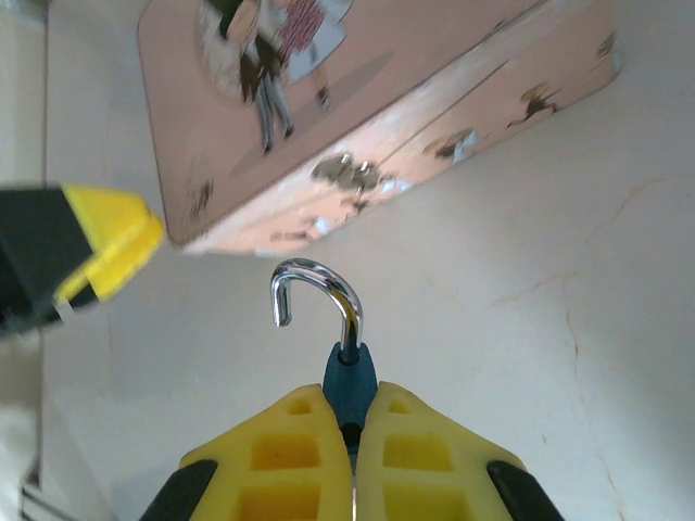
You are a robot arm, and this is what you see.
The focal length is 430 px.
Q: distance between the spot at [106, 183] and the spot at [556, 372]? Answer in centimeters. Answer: 50.7 cm.
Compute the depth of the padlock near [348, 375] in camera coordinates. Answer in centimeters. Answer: 9.1 cm.
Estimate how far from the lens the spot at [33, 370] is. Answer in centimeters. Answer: 61.7 cm.
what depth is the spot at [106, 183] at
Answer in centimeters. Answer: 50.2 cm.
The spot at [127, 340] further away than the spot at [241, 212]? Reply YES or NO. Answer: YES.
